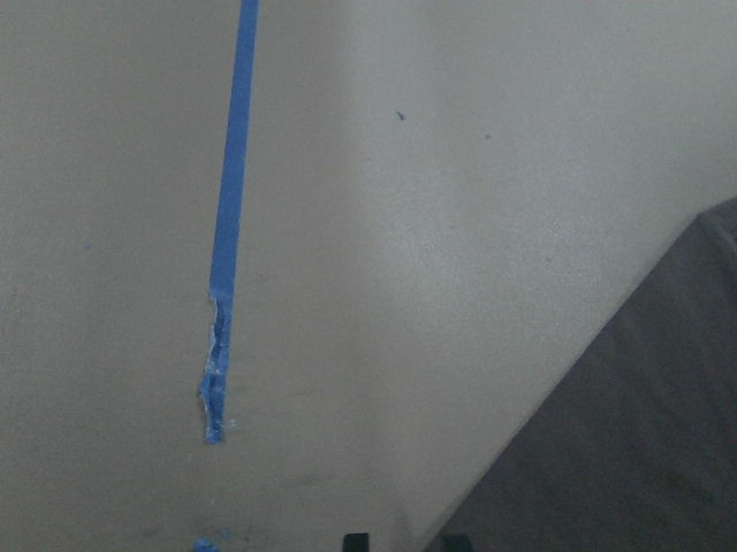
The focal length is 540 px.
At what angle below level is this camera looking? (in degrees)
Around 61 degrees.
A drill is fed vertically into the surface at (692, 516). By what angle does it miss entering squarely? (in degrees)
Around 1 degree.
